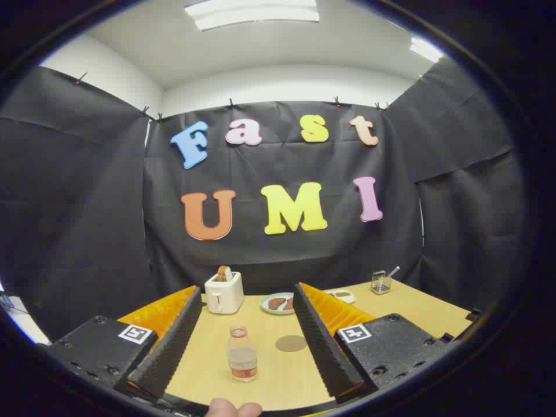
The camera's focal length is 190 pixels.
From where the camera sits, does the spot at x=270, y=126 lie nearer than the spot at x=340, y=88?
yes
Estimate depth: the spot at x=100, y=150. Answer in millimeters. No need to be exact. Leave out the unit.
614
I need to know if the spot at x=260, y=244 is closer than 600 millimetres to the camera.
no
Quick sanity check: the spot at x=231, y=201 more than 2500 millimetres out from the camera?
no
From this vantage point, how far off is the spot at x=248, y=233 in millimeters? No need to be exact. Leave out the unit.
995
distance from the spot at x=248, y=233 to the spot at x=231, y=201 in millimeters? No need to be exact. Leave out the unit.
226
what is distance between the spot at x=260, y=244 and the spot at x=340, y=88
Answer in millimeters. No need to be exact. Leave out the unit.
2022
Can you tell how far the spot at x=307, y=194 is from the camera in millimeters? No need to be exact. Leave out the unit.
1054
